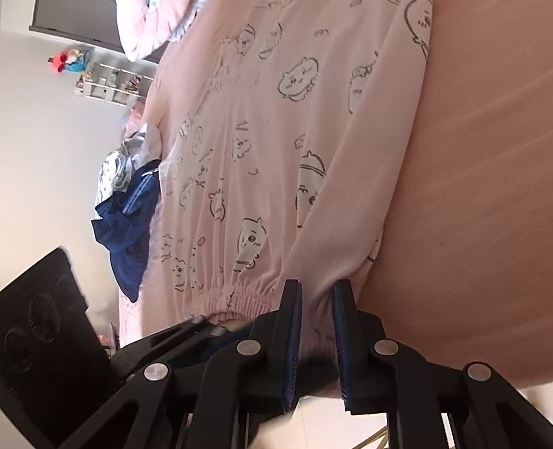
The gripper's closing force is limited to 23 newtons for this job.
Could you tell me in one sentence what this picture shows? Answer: A black gripper is at the edge of a pinkish, fabric-covered surface where a pink garment printed with cartoon characters is spread out, with a dark blue cloth item and other fabrics nearby.
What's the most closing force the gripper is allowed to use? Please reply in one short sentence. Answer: The gripper may use at most 23 newtons.
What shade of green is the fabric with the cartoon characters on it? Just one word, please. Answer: Pink
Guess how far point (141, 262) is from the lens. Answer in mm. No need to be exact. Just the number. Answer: 527
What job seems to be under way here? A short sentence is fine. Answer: The gripper seems to be handling or folding a garment.
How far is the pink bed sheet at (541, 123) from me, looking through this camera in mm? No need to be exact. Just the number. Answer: 70
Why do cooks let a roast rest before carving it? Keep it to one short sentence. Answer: Resting helps the meat keep its juices when it is cut.
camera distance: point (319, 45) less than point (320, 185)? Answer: No
